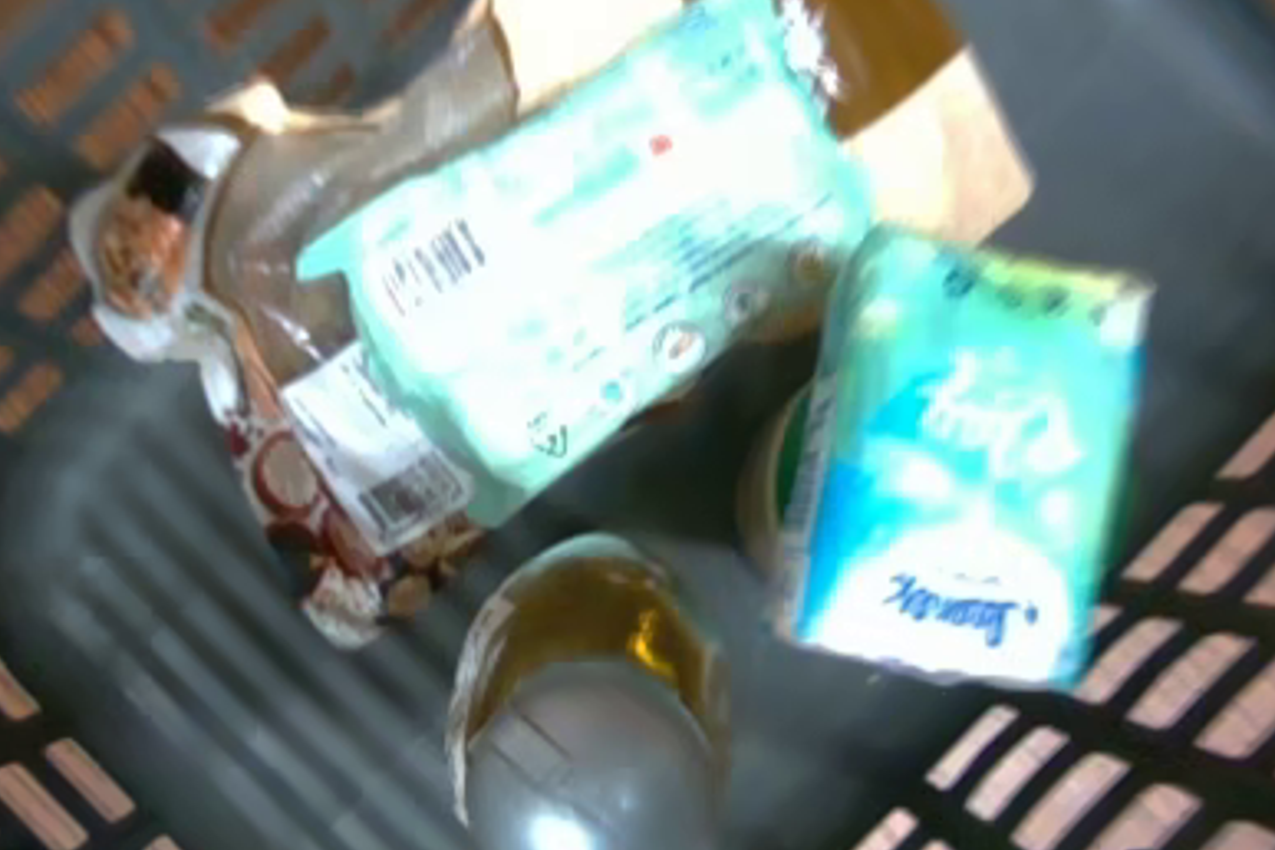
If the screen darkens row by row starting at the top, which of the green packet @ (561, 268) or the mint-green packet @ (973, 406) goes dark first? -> The green packet.
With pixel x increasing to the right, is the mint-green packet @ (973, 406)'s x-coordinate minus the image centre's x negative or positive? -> Positive.
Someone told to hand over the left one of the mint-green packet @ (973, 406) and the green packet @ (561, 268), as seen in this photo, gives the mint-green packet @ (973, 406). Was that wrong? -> Yes.
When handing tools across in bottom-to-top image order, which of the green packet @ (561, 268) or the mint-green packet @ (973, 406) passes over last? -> The green packet.
